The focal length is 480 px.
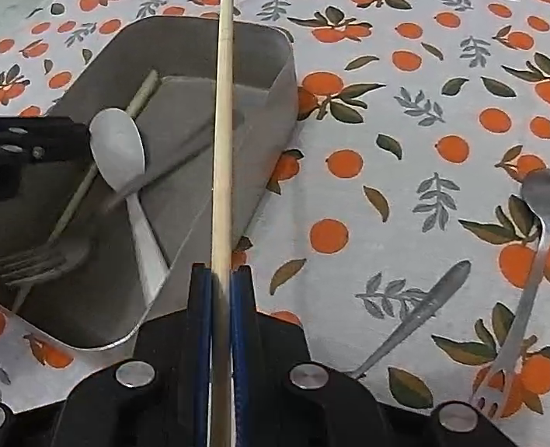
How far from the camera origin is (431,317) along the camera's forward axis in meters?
0.223

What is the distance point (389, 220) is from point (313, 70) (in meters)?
0.131

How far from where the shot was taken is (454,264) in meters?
0.236

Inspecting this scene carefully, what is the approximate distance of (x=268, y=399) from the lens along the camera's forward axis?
0.081 meters

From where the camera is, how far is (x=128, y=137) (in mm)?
282

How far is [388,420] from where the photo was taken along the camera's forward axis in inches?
3.15

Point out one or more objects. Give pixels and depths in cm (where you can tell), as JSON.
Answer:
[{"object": "metal fork", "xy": [45, 258], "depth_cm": 26.0}, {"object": "metal utensil", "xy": [426, 309], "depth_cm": 22.5}, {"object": "grey metal tray", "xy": [270, 75]}, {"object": "white spoon", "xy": [119, 145], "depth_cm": 27.8}, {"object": "pale chopstick", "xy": [138, 103], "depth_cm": 31.4}, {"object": "metal spoon", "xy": [546, 215], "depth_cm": 23.2}]

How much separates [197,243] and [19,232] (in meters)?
0.123

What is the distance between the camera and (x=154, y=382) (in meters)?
0.079

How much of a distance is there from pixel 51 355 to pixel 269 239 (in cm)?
13.3

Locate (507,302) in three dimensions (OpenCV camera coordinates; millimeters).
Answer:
(118, 42, 220)

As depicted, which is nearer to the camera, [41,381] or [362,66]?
[41,381]

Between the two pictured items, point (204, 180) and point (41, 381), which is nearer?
point (41, 381)

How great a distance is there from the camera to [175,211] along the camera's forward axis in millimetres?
269

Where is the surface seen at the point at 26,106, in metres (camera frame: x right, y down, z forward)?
(-0.201, -0.092, 0.343)

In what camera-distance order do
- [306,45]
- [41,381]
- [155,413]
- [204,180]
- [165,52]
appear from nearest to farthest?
[155,413]
[41,381]
[204,180]
[165,52]
[306,45]

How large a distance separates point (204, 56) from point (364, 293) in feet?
0.621

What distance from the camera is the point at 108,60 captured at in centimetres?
28.4
